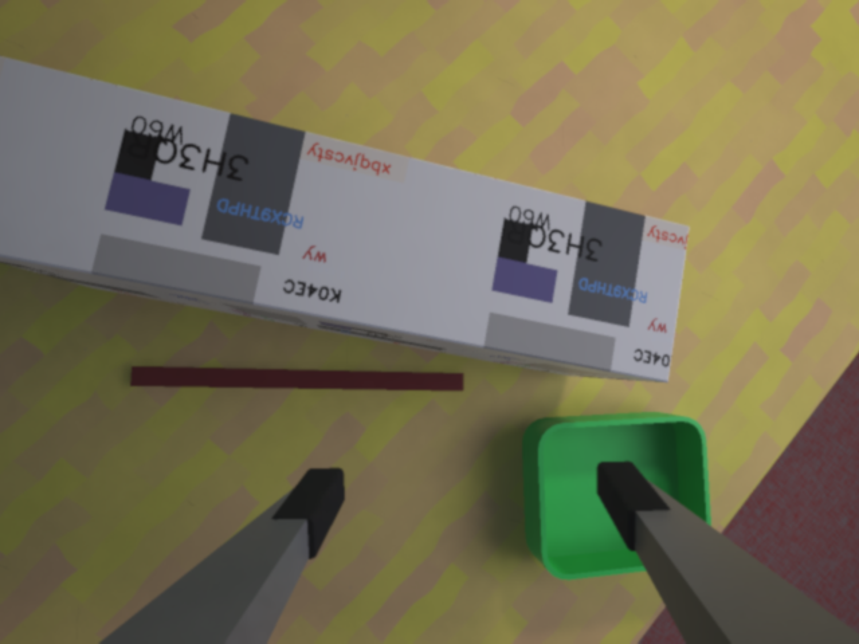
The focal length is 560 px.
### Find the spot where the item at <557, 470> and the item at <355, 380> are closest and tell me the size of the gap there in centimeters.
4.4

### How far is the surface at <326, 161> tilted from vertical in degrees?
90

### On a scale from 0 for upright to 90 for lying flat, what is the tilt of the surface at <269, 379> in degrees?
90

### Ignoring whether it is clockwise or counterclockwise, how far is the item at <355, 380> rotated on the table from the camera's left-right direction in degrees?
2

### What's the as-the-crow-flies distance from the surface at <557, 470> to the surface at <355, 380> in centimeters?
12.7

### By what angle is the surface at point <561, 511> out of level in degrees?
0

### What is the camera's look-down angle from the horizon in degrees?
82

